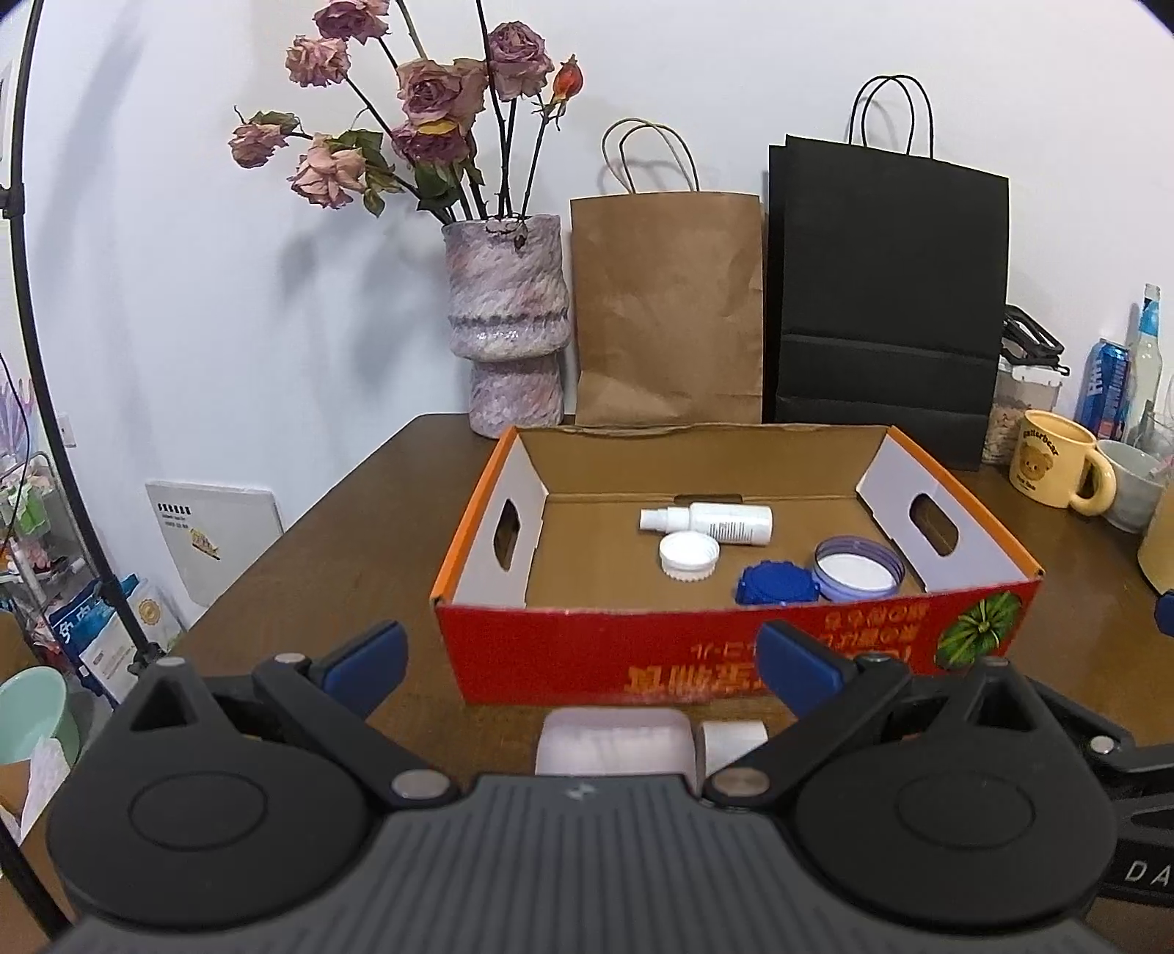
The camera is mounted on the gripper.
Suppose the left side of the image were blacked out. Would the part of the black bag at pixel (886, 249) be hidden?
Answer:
no
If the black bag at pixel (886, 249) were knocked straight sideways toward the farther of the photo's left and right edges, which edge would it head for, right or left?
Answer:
left
